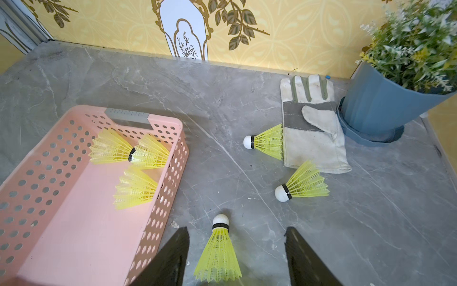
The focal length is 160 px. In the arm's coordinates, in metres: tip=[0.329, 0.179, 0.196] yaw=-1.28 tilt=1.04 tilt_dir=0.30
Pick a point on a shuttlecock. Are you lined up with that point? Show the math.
Shuttlecock: pixel (219, 255)
Where the gripper would land if lowered vertically: (235, 248)
Error right in the image ≈ -0.023 m
Error up in the image ≈ -0.009 m
Image right, in the arm's axes = (cos(yaw), sin(yaw)) = (cos(-1.28), sin(-1.28)) = (0.287, -0.958)
Image up, in the arm's axes = (-sin(yaw), cos(yaw)) = (0.958, 0.287)
Move = error right * image right + error up * image up = -0.023 * (0.287, -0.958) + (-0.009) * (0.958, 0.287) = (-0.015, 0.019) m
Target = tip + move = (0.329, 0.179) + (-0.015, 0.019) = (0.314, 0.198) m
Distance to move = sqrt((-0.015)^2 + 0.019^2) = 0.024 m
Lined up (within 0.02 m)? 0.024 >= 0.02, so no
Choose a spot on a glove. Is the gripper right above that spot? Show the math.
Glove: pixel (311, 133)
Where the gripper would land if lowered vertically: (235, 248)
Error right in the image ≈ 0.168 m
Error up in the image ≈ 0.206 m
Image right, in the arm's axes = (cos(yaw), sin(yaw)) = (cos(-1.28), sin(-1.28)) = (0.287, -0.958)
Image up, in the arm's axes = (-sin(yaw), cos(yaw)) = (0.958, 0.287)
Move = error right * image right + error up * image up = 0.168 * (0.287, -0.958) + 0.206 * (0.958, 0.287) = (0.246, -0.102) m
Target = tip + move = (0.329, 0.179) + (0.246, -0.102) = (0.575, 0.077) m
Distance to move = sqrt(0.246^2 + (-0.102)^2) = 0.266 m
Lined up (within 0.02 m)? 0.266 >= 0.02, so no
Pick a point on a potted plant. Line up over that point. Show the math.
Potted plant: pixel (375, 111)
Where the gripper would land if lowered vertically: (235, 248)
Error right in the image ≈ 0.258 m
Error up in the image ≈ 0.203 m
Image right, in the arm's axes = (cos(yaw), sin(yaw)) = (cos(-1.28), sin(-1.28)) = (0.287, -0.958)
Image up, in the arm's axes = (-sin(yaw), cos(yaw)) = (0.958, 0.287)
Move = error right * image right + error up * image up = 0.258 * (0.287, -0.958) + 0.203 * (0.958, 0.287) = (0.269, -0.189) m
Target = tip + move = (0.329, 0.179) + (0.269, -0.189) = (0.598, -0.010) m
Distance to move = sqrt(0.269^2 + (-0.189)^2) = 0.329 m
Already lined up (within 0.02 m)? 0.329 >= 0.02, so no
